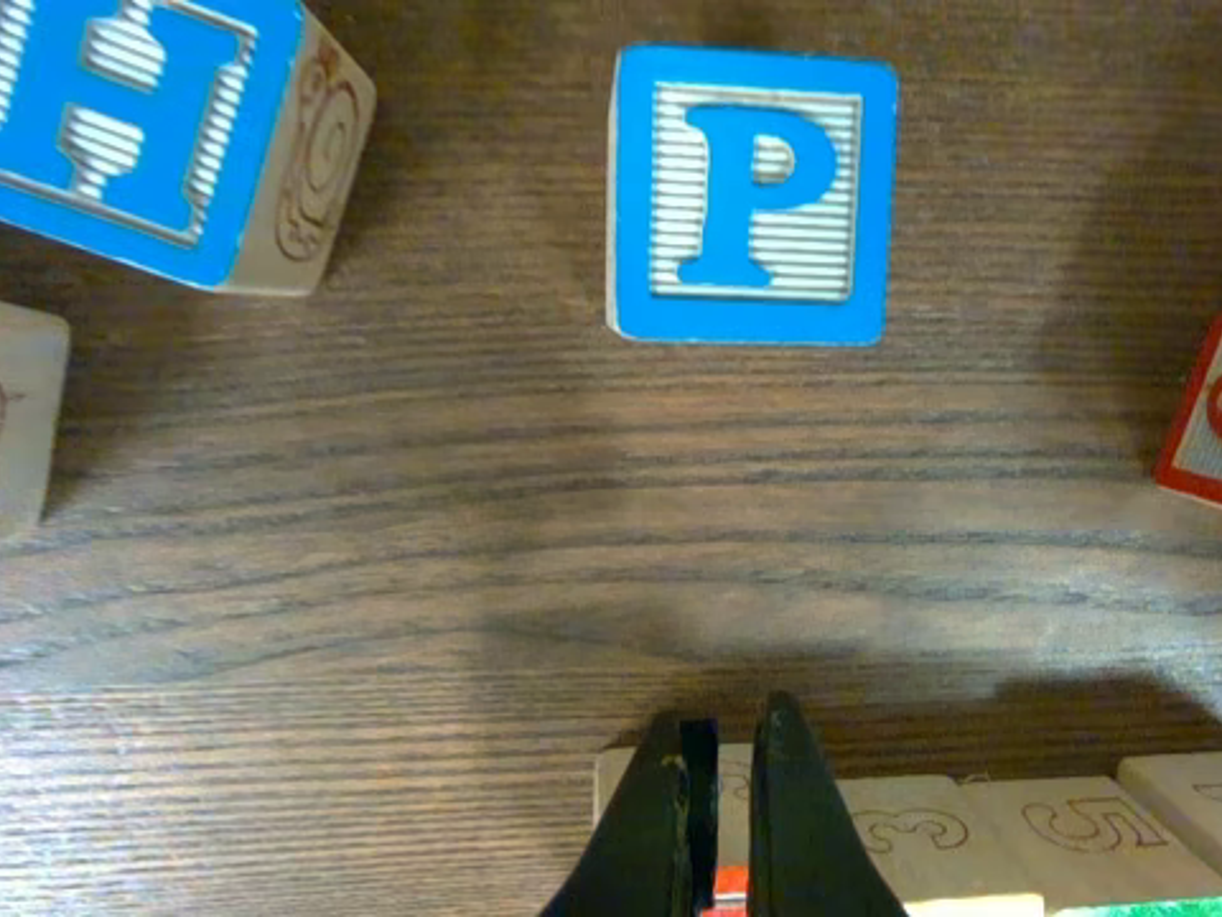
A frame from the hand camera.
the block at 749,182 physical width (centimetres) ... 3.1
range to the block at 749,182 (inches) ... 3.5
